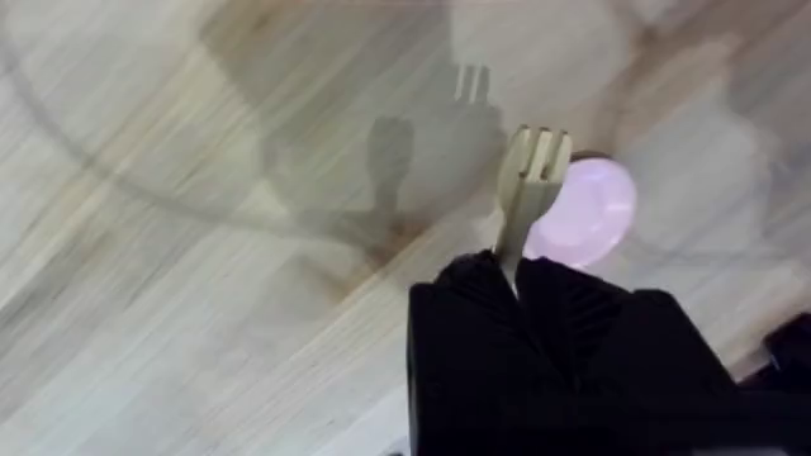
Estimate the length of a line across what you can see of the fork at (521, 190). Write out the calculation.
True span ~ 2.4 cm
Edge pixels: (497, 183), (552, 201)
Apparent span = sqrt((552 - 497)**2 + (201 - 183)**2) = 58 px
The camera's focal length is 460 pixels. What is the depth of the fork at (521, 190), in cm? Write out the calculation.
Distance = focal length * true span / apparent span = 460 * 2.4 / 58 = 19.0 cm
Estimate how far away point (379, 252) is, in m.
0.290
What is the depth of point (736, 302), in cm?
38.6
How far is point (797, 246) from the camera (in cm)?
36.9
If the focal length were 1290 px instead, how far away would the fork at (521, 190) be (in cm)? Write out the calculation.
Distance = focal length * true span / apparent span = 1290 * 2.4 / 58 = 53.4 cm
